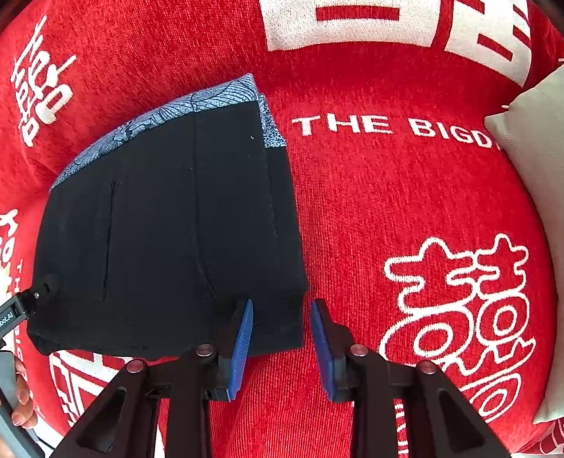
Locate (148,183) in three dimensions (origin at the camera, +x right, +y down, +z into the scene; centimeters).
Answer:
(-9.2, -3.3, 14.3)

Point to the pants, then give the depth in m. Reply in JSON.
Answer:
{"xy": [171, 235], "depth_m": 0.135}

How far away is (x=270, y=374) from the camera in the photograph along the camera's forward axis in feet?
0.430

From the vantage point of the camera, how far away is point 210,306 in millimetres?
129

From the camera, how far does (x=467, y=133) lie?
18.6cm

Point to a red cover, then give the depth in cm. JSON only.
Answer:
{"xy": [363, 215], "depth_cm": 16.7}

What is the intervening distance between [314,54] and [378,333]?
0.235 meters

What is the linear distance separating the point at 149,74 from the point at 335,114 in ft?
0.600

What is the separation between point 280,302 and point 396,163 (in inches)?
5.83

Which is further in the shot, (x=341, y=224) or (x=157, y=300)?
(x=341, y=224)

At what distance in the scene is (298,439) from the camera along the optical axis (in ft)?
0.377

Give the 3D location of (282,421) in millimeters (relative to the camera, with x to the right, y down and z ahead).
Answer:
(1, 129, 120)

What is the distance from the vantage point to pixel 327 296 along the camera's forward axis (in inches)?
5.87

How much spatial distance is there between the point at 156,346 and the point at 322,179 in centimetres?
17.6

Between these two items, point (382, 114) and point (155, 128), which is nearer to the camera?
point (155, 128)

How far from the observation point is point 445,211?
15.8cm

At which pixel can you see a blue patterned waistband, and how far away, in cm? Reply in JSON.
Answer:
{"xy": [164, 112], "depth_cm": 15.1}

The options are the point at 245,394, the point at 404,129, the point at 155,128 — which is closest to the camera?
the point at 245,394

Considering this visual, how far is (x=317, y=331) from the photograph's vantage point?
3.70 inches

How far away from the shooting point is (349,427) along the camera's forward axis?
0.114 meters

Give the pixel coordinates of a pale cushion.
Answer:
[554, 177]
